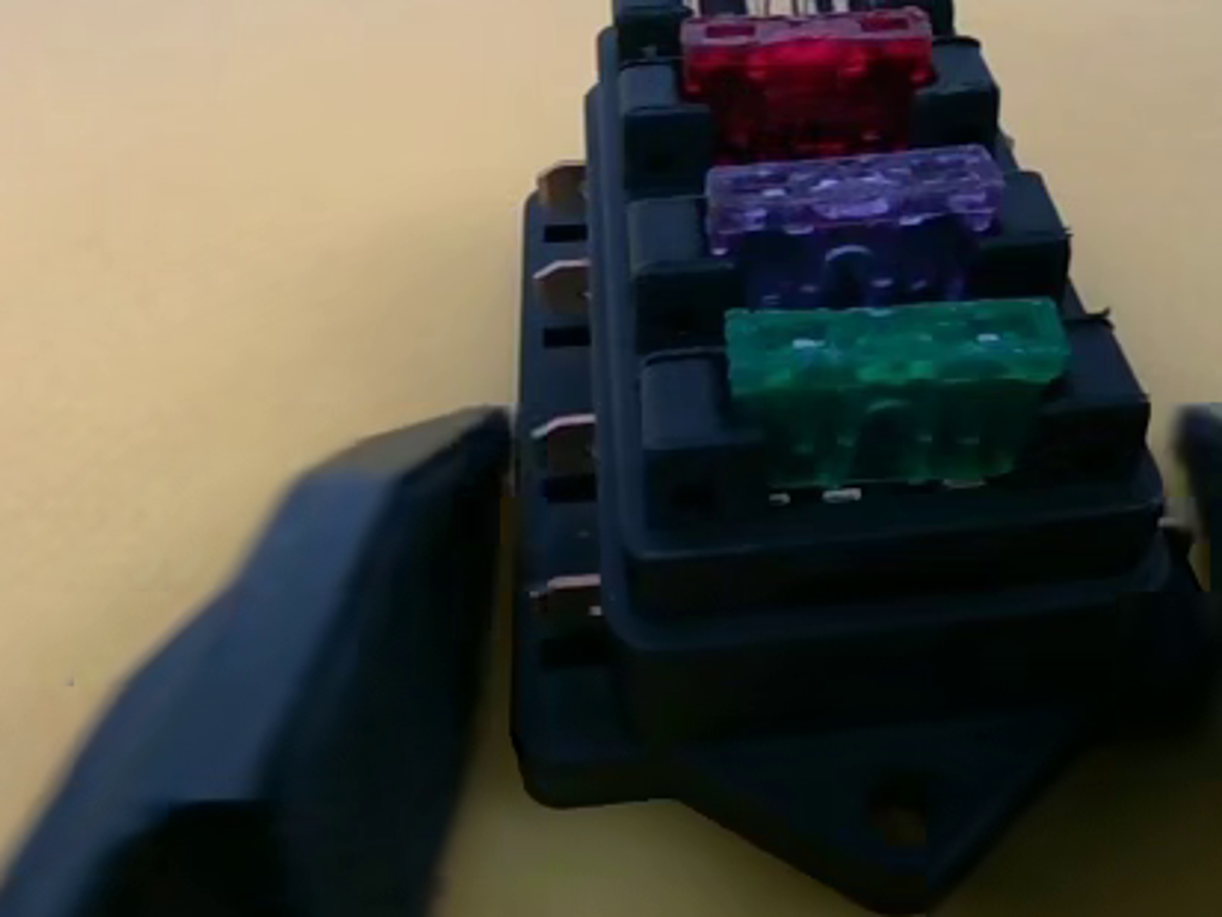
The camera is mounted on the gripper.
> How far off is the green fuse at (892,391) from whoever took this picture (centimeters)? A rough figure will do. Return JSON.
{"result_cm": 7}
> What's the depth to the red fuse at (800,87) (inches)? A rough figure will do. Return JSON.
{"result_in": 4}
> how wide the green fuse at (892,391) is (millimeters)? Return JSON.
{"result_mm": 11}
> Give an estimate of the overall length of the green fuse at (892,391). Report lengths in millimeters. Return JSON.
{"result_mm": 20}
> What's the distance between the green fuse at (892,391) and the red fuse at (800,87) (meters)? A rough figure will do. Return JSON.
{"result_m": 0.04}
